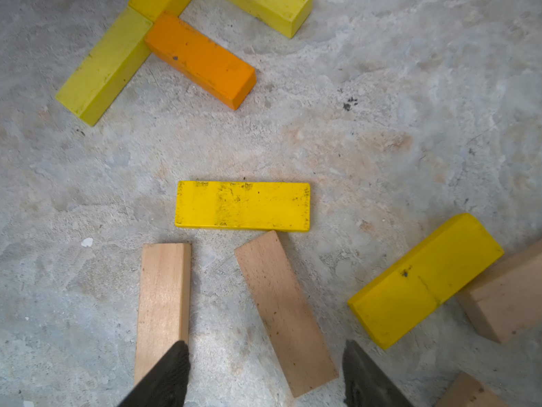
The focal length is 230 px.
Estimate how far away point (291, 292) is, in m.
0.144
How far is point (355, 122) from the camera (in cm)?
17.3
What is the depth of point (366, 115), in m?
0.173
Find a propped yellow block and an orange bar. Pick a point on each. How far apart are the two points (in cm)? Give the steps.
Propped yellow block: at (92, 88), depth ~ 17.9 cm
Orange bar: at (215, 69), depth ~ 17.1 cm
Difference across the image ~ 9.7 cm
Depth difference = 17.9 - 17.1 = 0.8 cm
Straight-line distance = sqrt(difference across the image**2 + depth difference**2) = sqrt(9.7**2 + 0.8**2) = 9.7 cm
